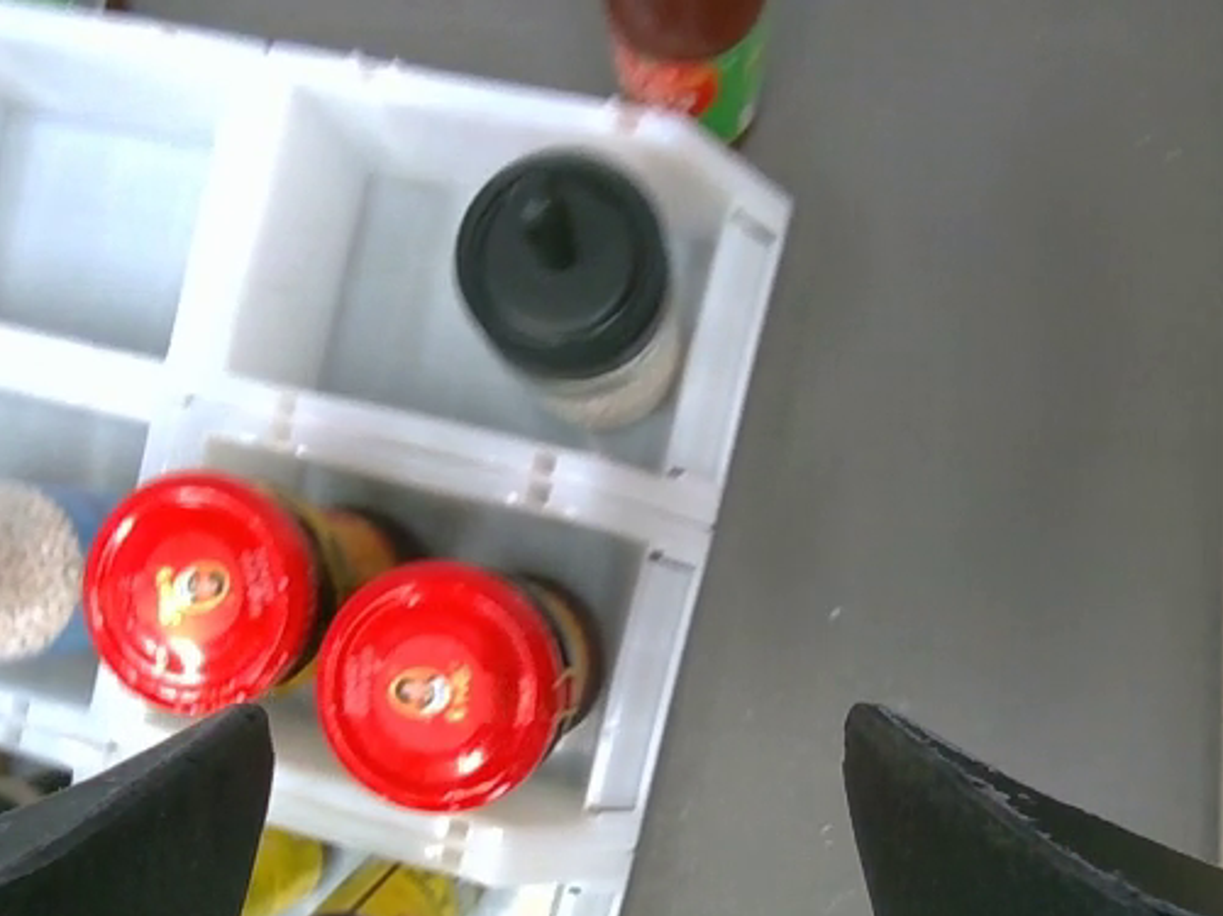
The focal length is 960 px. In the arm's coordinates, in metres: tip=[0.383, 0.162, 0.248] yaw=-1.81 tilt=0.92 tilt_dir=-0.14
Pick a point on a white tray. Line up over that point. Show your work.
White tray: pixel (155, 250)
Going straight down, the gripper lands at: (634, 675)
Offset right in the image ≈ -0.205 m
Offset up in the image ≈ 0.175 m
Image right, in the arm's axes = (cos(yaw), sin(yaw)) = (cos(-1.81), sin(-1.81)) = (-0.237, -0.972)
Image up, in the arm's axes = (-sin(yaw), cos(yaw)) = (0.972, -0.237)
Move = offset right × image right + offset up × image up = -0.205 × (-0.237, -0.972) + 0.175 × (0.972, -0.237) = (0.219, 0.158) m
Goal = tip + move = (0.383, 0.162) + (0.219, 0.158) = (0.602, 0.320) m
Length of the move = √(0.219² + 0.158²) = 0.270 m
Lined up to begin with (within 0.02 m)? 0.270 ≥ 0.02, so no
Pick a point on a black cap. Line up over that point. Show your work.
Black cap: pixel (562, 255)
Going straight down, the gripper lands at: (634, 675)
Offset right in the image ≈ -0.016 m
Offset up in the image ≈ 0.120 m
Image right, in the arm's axes = (cos(yaw), sin(yaw)) = (cos(-1.81), sin(-1.81)) = (-0.237, -0.972)
Image up, in the arm's axes = (-sin(yaw), cos(yaw)) = (0.972, -0.237)
Move = offset right × image right + offset up × image up = -0.016 × (-0.237, -0.972) + 0.120 × (0.972, -0.237) = (0.120, -0.013) m
Goal = tip + move = (0.383, 0.162) + (0.120, -0.013) = (0.503, 0.149) m
Length of the move = √(0.120² + (-0.013)²) = 0.121 m
Lined up to begin with (within 0.02 m)? 0.121 ≥ 0.02, so no
